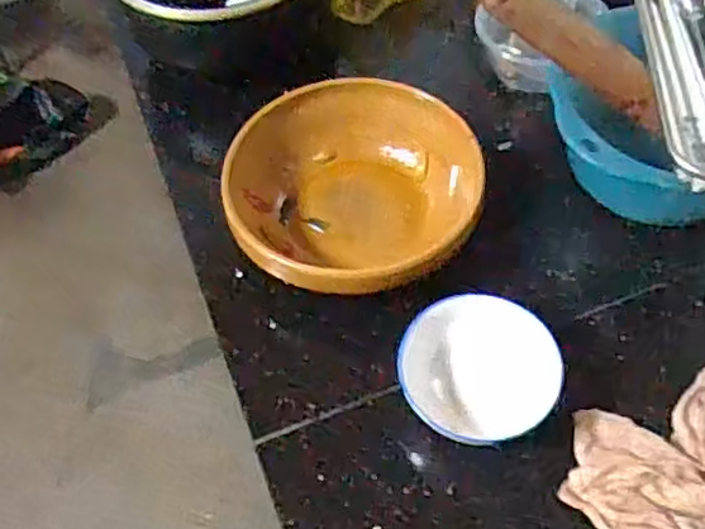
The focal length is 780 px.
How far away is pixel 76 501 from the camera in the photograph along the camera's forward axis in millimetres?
1356

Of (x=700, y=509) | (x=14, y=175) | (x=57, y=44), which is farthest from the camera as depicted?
(x=57, y=44)

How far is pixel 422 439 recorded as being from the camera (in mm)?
614

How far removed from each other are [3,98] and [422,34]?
47.72 inches

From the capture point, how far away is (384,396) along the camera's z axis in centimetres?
63.1

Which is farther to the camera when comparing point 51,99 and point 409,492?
point 51,99

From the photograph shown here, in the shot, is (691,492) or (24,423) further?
(24,423)

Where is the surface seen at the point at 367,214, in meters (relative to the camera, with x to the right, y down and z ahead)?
(0.014, -0.047, 0.725)

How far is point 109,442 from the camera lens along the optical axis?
1.399 meters

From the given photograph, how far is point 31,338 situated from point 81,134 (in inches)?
20.71

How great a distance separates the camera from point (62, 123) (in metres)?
1.810

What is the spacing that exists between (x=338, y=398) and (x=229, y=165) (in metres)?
0.229

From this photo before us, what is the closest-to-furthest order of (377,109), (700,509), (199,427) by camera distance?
(700,509), (377,109), (199,427)

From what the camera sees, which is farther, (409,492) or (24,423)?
(24,423)

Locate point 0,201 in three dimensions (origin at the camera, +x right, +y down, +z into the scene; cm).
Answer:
(-77.7, -13.8, 173.1)

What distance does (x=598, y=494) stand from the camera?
0.575 meters

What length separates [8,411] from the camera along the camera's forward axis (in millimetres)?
1451

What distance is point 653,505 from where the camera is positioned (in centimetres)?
55.7

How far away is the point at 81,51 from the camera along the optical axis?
6.410 feet

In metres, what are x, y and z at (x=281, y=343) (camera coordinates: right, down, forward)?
(-0.060, 0.067, 0.659)

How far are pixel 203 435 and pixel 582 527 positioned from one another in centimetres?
96.1

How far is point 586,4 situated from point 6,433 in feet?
4.010

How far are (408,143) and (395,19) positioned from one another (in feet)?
0.813
